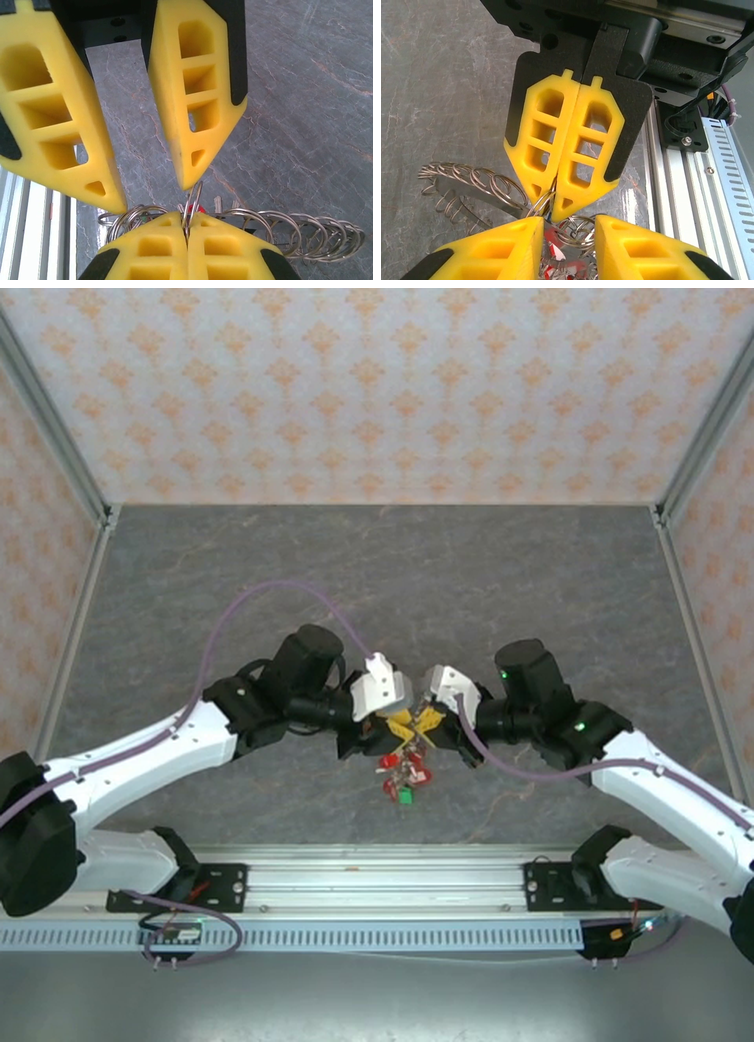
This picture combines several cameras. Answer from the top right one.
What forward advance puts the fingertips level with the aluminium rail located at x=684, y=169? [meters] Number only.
0.205
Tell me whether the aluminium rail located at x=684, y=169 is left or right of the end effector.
right
